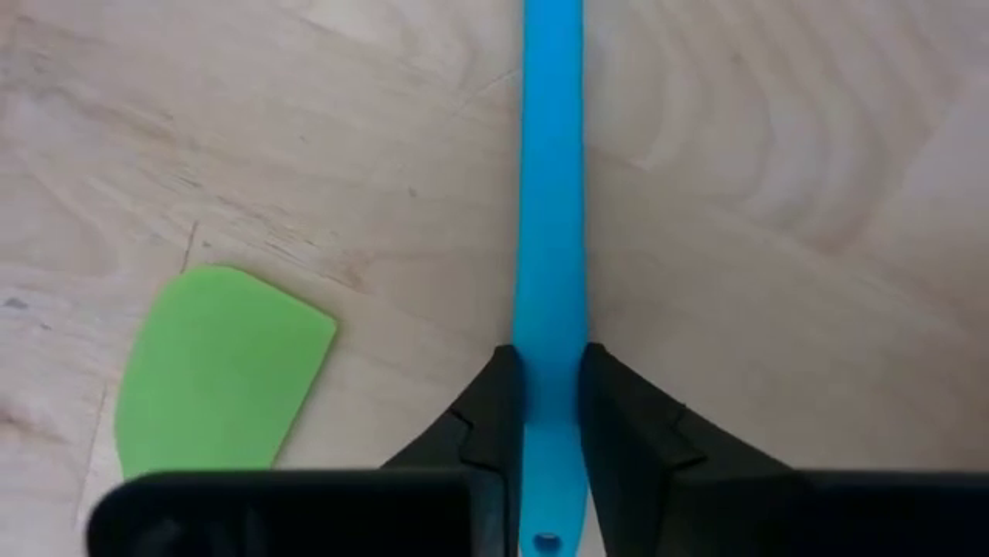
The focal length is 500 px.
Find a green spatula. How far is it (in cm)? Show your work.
Position in the image: (224, 364)
Edges: (133, 349), (289, 427)
Size in the image = √((289 - 133)² + (427 - 349)²) = 174 px
Actual size ≈ 3.9 cm
Depth = focal length · actual size / size in the image = 500 · 3.9 / 174 = 11.2 cm
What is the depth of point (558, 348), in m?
0.095
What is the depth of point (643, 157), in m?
0.100
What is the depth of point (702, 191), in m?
0.100
